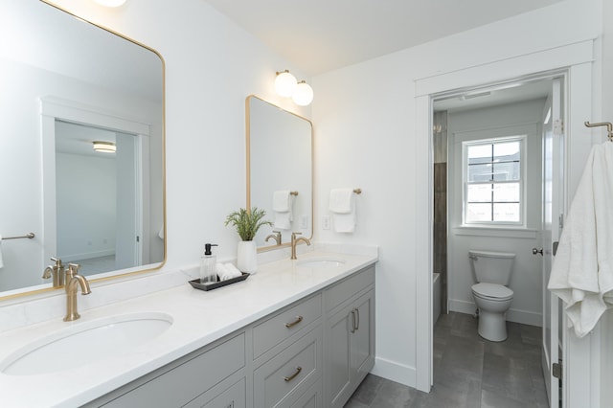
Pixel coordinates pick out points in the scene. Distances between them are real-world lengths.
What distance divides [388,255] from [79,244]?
1.84 meters

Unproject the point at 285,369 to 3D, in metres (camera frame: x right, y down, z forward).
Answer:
(-0.09, 0.73, 1.29)

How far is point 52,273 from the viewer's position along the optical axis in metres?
1.06

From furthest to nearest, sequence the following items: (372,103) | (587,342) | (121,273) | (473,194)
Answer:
(473,194) → (372,103) → (587,342) → (121,273)

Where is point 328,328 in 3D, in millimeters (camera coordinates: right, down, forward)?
(118, 678, 1600)

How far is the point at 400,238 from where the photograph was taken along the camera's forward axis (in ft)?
7.02

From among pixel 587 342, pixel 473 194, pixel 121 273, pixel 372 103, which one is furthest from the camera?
pixel 473 194

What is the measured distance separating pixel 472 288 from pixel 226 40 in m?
3.00

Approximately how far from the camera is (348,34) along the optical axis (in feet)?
6.29

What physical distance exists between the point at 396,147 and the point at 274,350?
5.22 ft

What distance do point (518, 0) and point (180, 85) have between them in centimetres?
188

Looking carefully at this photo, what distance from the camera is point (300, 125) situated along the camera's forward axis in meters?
2.38

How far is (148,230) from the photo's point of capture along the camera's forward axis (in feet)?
4.47

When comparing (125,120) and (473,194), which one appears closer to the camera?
(125,120)

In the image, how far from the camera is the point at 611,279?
1.31 m

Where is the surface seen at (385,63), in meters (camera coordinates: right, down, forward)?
(0.59, -1.05, 2.20)

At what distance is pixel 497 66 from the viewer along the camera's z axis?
1800mm

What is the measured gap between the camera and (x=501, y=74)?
1787 millimetres

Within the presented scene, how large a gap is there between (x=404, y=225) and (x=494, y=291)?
1411 millimetres

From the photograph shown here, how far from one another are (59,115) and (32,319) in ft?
2.41

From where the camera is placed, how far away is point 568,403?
1.59m

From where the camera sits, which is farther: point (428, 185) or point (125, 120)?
point (428, 185)

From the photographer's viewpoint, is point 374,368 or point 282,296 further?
point 374,368
